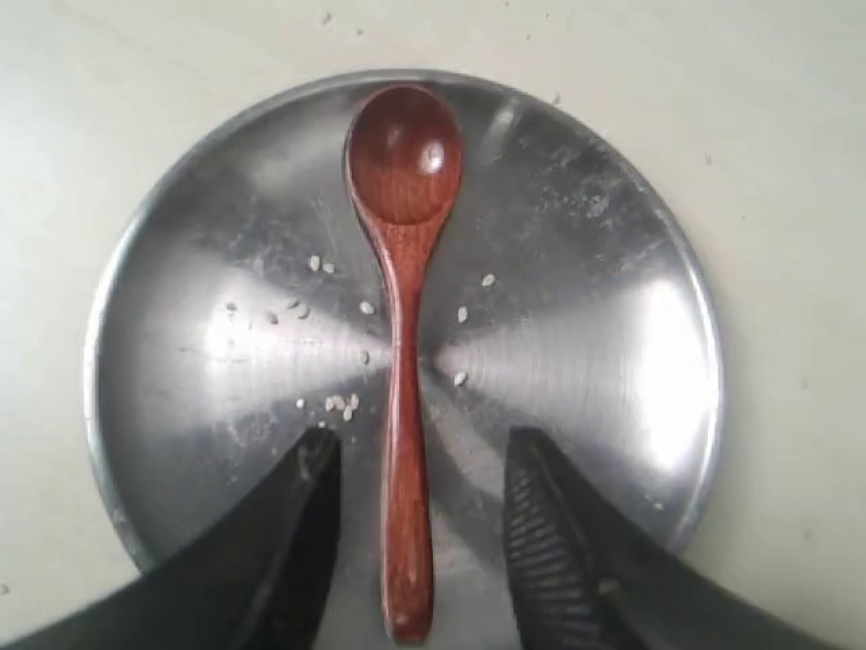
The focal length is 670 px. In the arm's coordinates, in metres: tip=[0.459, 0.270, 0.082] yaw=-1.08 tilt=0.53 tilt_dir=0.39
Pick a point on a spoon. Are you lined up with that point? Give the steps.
Spoon: at (403, 159)
Going straight down, the gripper lands at: (407, 450)
Offset right in the picture ≈ -0.003 m
Offset up in the picture ≈ 0.091 m
Picture right, in the arm's axes = (cos(yaw), sin(yaw)) = (cos(-1.08), sin(-1.08)) = (0.471, -0.882)
Picture up, in the arm's axes = (-sin(yaw), cos(yaw)) = (0.882, 0.471)
Move = offset right · picture right + offset up · picture up = -0.003 · (0.471, -0.882) + 0.091 · (0.882, 0.471) = (0.079, 0.046) m
Target = tip + move = (0.459, 0.270) + (0.079, 0.046) = (0.538, 0.316) m
Distance to move = √(0.079² + 0.046²) = 0.091 m
Lined up (within 0.02 m)? 0.091 ≥ 0.02, so no
